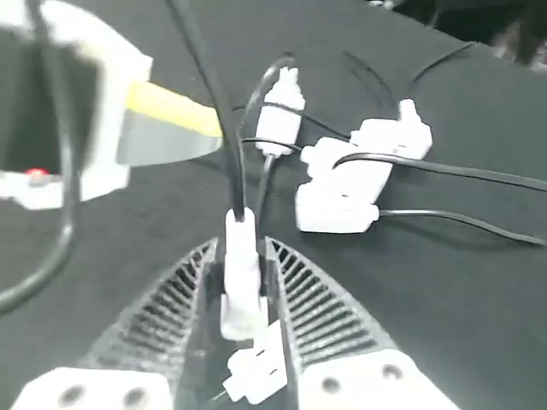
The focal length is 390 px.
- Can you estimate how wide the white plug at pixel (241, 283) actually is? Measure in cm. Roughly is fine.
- 1 cm
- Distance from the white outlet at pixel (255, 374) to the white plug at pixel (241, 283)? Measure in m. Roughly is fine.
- 0.13 m
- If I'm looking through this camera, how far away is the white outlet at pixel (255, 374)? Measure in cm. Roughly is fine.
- 23 cm
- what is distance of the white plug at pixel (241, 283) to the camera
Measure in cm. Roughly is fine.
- 12 cm
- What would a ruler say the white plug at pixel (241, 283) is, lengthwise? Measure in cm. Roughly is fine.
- 4 cm
